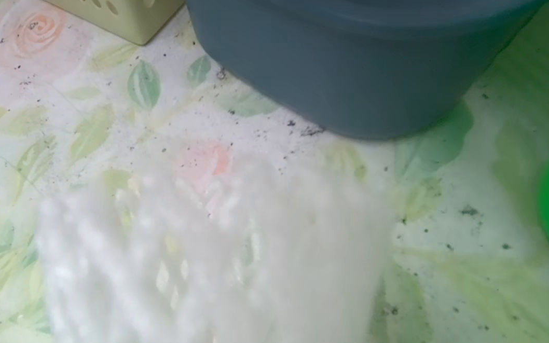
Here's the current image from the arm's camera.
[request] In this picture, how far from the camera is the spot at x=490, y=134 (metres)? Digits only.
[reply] 0.18
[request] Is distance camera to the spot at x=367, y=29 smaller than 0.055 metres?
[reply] No.
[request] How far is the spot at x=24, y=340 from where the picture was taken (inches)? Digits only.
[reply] 5
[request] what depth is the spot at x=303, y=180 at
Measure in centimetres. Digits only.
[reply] 17
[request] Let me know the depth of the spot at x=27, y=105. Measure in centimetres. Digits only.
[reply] 20
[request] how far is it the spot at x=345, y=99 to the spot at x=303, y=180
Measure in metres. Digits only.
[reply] 0.04
